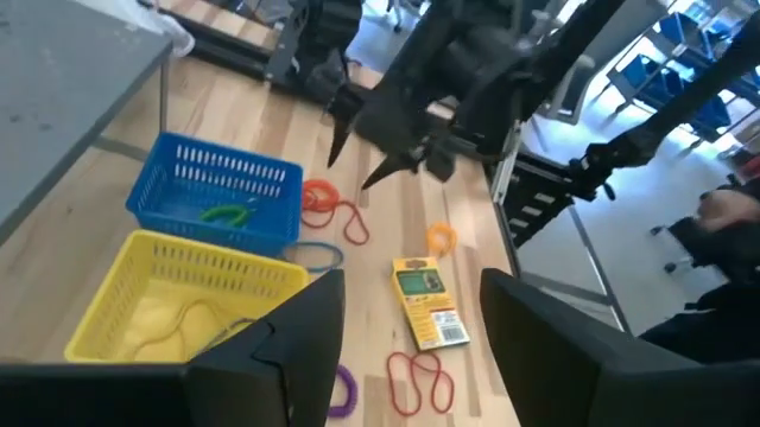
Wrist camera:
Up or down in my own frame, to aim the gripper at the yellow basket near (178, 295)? down
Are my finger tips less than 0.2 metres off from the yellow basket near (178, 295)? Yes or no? no
